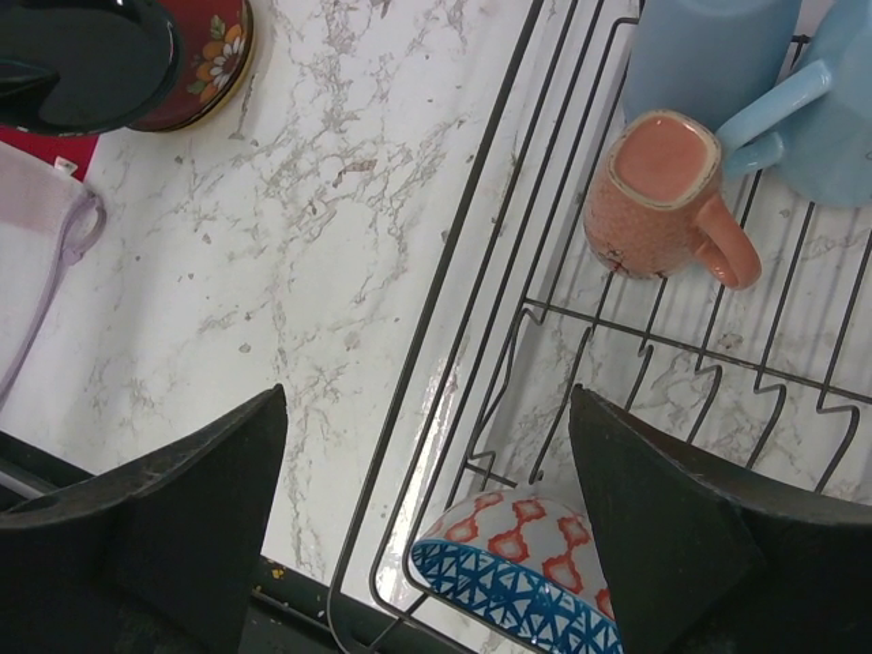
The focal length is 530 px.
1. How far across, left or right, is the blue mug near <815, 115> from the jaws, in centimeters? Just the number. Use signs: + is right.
+17.1
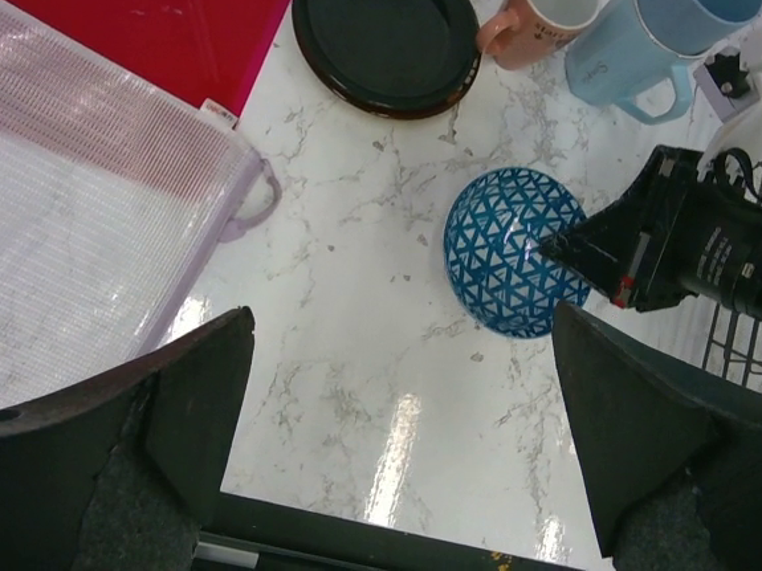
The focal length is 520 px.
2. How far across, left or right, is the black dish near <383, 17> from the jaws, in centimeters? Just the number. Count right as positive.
-1.7
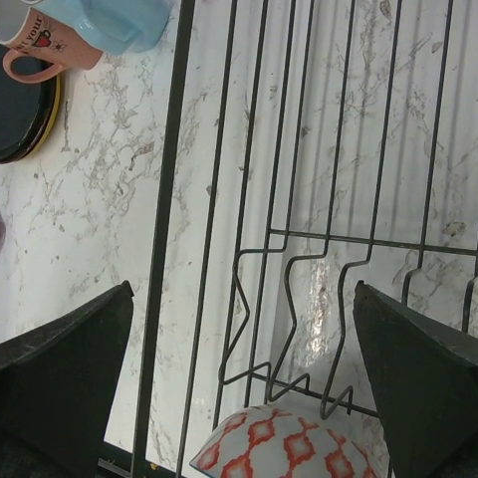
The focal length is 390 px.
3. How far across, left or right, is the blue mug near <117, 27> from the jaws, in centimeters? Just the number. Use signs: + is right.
-10.7
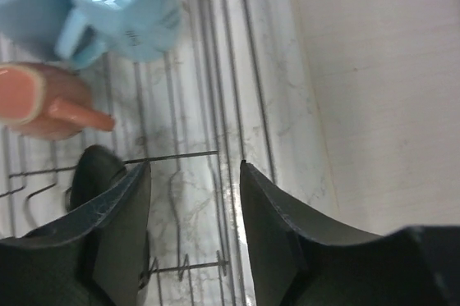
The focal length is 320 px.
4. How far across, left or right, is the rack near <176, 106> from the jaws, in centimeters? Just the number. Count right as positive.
-2.1
